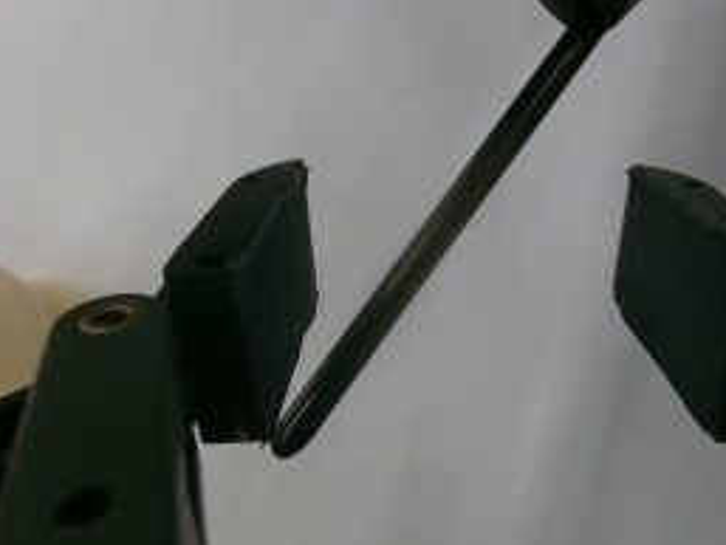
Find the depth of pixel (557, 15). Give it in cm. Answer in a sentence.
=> The distance between the camera and pixel (557, 15) comes out to 10.4 centimetres.
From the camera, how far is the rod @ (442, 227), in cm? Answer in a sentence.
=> The distance from the camera to the rod @ (442, 227) is 10.3 centimetres.
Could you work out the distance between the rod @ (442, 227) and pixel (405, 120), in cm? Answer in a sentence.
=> The Euclidean distance from the rod @ (442, 227) to pixel (405, 120) measures 13.6 centimetres.
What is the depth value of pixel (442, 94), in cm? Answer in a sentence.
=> From where the picture was taken, pixel (442, 94) is about 22.6 centimetres away.
